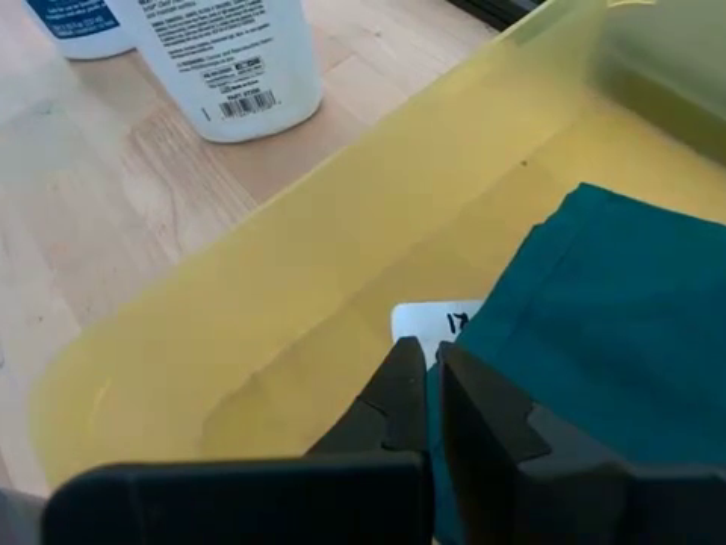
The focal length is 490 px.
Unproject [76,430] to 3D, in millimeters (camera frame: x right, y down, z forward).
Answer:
(-78, 43, 137)

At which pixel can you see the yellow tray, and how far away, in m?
[279,288], 0.172 m

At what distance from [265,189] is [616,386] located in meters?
0.171

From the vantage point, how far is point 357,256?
0.188 m

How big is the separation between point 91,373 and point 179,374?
0.103 ft

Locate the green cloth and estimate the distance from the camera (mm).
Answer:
[672,317], 150 mm

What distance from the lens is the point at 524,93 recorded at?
0.189 meters

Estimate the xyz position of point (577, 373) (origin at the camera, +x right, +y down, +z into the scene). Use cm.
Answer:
(6.7, 3.1, 15.0)

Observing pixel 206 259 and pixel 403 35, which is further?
pixel 403 35

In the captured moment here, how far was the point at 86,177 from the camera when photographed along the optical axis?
262 millimetres

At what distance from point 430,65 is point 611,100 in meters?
0.093

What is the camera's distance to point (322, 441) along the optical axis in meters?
0.063

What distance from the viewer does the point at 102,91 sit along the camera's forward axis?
0.294 m

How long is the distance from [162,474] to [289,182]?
0.211 m

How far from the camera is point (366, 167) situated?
16.2cm

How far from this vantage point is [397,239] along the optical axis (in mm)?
196

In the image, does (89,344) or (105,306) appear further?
(105,306)

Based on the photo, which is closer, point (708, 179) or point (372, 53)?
point (708, 179)

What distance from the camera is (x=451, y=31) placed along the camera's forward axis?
0.269 metres
